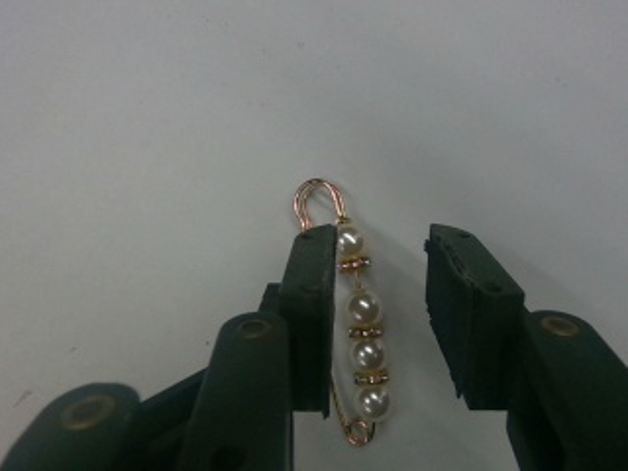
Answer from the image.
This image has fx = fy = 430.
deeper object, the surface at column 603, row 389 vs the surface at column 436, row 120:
surface at column 436, row 120
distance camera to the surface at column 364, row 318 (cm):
12
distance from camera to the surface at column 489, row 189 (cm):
13
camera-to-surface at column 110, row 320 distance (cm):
13
